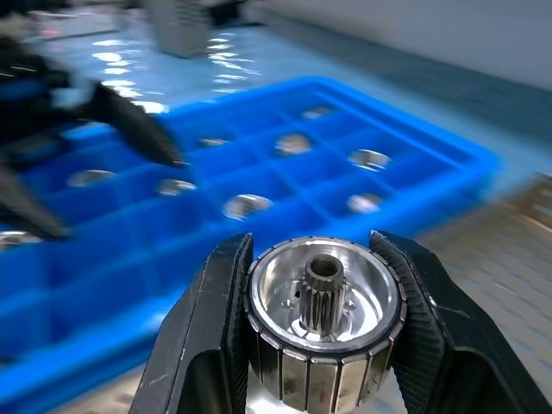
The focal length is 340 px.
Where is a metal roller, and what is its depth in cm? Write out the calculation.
Position in the image: (323, 310)
Edges: (249, 325), (402, 325)
Size in the image = 402 - 249 = 153 px
Real size ≈ 3.1 cm
Depth = focal length × real size / size in the image = 340 × 3.1 / 153 = 6.9 cm
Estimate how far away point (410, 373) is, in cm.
7.0
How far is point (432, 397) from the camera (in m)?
0.06
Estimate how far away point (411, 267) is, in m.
0.07
